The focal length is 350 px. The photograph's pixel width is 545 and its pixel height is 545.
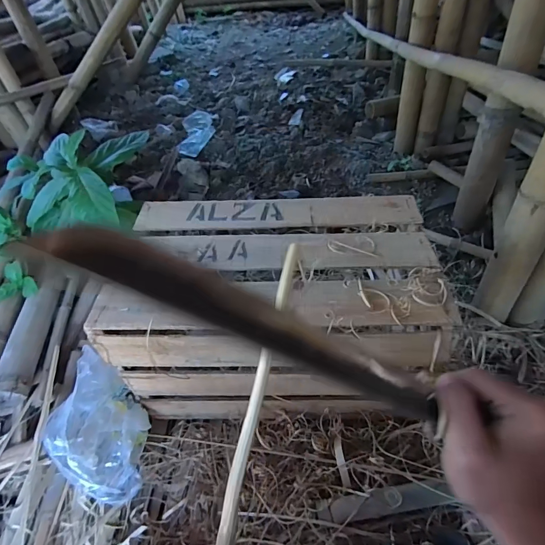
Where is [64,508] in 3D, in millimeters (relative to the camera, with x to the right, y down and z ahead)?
(-412, 468, 697)

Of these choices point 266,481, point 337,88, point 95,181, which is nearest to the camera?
point 266,481

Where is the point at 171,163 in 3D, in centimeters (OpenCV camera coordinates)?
(-44.0, -47.9, 154.0)

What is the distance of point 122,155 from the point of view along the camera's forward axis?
1.030 meters

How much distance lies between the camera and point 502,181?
1116mm

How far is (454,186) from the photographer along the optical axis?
128.3cm

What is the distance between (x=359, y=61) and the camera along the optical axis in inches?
86.34

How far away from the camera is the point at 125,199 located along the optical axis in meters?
1.229

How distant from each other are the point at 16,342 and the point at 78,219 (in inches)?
13.19

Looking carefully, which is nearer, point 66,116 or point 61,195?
point 61,195

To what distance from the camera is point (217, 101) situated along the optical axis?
2.041 meters

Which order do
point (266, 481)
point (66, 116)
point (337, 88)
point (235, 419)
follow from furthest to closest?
point (337, 88), point (66, 116), point (235, 419), point (266, 481)

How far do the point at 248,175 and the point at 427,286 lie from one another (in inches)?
44.44

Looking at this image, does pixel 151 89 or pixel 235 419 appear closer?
pixel 235 419

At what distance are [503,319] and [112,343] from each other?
88.5 centimetres

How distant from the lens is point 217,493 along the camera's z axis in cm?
69.9

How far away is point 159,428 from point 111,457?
137mm

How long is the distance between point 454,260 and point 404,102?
72.6 centimetres

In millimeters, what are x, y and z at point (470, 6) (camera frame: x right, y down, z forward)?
(651, -874, 1157)

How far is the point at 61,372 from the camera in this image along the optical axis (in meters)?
0.862

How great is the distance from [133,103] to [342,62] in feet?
4.359

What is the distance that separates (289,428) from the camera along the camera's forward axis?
0.727m

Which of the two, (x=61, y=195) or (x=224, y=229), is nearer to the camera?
(x=224, y=229)
